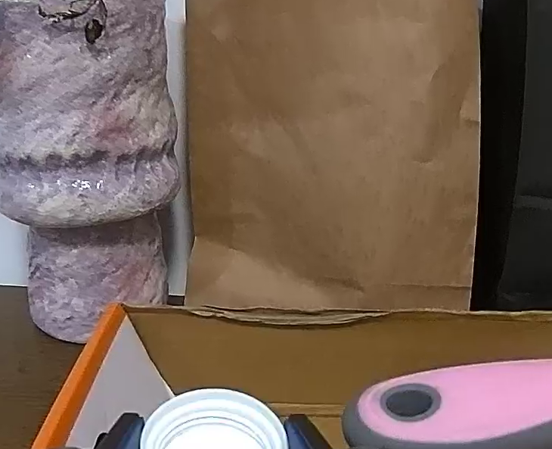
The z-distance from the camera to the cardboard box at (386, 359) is 31.1 centimetres.
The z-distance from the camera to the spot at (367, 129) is 36.7 centimetres.
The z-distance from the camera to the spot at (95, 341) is 25.0 centimetres.
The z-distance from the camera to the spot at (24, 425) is 29.3 centimetres.
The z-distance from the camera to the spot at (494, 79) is 36.0 centimetres.
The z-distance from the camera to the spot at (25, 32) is 30.4 centimetres.
